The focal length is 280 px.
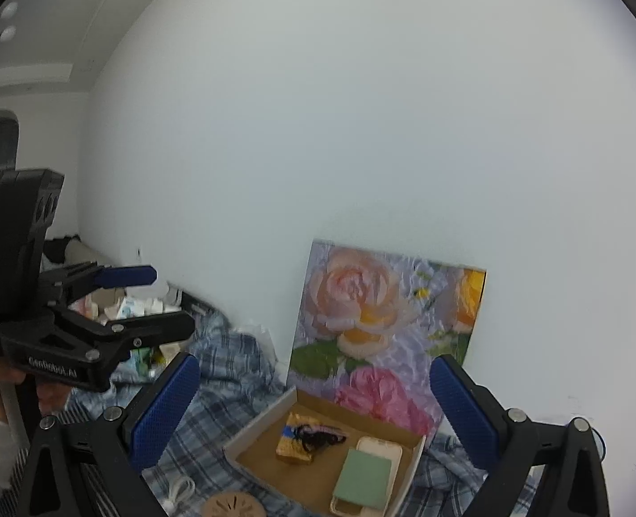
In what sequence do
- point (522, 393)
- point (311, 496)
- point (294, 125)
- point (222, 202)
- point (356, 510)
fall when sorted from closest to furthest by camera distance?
point (356, 510)
point (311, 496)
point (522, 393)
point (294, 125)
point (222, 202)

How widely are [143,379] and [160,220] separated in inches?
22.85

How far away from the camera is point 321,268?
1.574ft

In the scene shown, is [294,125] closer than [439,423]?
No

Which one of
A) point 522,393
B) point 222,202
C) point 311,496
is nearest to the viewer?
point 311,496

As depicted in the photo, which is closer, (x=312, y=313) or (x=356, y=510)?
(x=356, y=510)

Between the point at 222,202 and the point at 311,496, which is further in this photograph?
the point at 222,202

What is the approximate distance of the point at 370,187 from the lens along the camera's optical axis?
1.434 ft

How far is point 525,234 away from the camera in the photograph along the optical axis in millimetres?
313

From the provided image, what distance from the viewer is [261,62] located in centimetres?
52.1

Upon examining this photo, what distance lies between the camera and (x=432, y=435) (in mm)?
333

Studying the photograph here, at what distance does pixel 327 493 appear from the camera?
0.872ft

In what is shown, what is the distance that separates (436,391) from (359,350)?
1.115 feet

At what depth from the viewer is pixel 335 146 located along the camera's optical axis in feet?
1.507

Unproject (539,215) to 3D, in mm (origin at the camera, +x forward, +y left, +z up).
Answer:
(297, -319, 68)

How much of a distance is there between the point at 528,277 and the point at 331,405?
0.372 m

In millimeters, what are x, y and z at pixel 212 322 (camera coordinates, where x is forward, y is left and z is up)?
(588, 242, -146)

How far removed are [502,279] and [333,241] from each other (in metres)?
0.290

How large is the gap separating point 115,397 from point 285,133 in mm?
614

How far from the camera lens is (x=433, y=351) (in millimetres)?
358

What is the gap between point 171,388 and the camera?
0.077 m

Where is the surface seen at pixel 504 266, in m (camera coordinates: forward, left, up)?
(0.337, -0.274, -0.008)

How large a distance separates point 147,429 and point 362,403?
415 mm
